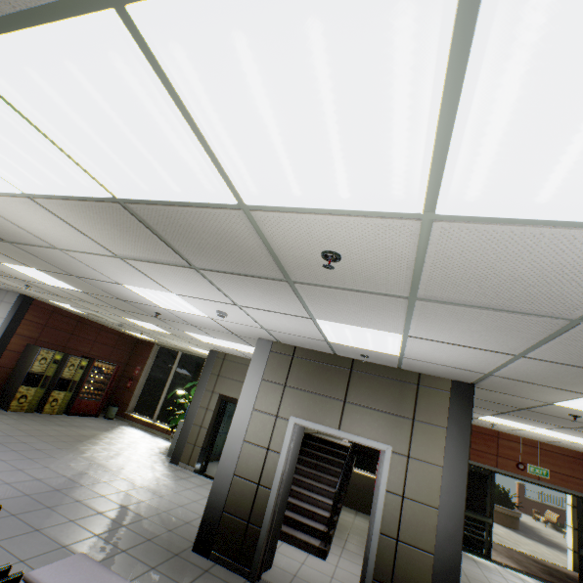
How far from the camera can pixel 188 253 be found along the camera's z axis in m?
2.76

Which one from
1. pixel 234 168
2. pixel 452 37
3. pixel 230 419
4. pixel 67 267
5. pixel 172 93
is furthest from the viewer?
pixel 230 419

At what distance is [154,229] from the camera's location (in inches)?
97.2

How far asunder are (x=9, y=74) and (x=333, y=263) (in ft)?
6.17

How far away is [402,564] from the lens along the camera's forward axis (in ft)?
12.7

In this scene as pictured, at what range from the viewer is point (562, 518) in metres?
25.2

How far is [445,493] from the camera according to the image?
4.03m

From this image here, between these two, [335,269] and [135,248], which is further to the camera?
[135,248]

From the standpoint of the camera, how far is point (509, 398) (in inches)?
186

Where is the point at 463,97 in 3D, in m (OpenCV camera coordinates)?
(0.52, -0.59, 0.96)

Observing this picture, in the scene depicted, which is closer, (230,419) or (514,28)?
(514,28)

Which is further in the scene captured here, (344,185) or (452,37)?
(344,185)

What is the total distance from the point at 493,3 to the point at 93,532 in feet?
20.4

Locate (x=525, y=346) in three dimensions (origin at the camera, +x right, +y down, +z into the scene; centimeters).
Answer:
(198, 47, 265)

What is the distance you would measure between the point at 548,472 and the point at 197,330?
10123mm

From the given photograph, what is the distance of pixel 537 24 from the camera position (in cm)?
76

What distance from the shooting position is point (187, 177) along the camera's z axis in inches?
67.5

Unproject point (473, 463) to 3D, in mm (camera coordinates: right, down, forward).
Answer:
(5287, 4984, 9034)

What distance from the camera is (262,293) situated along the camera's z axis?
3242 millimetres

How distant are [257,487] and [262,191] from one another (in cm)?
462

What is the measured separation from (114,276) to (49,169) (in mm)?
2449

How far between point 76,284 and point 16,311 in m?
5.99

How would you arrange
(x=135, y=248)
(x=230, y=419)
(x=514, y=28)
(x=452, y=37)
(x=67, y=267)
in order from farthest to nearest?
(x=230, y=419)
(x=67, y=267)
(x=135, y=248)
(x=452, y=37)
(x=514, y=28)
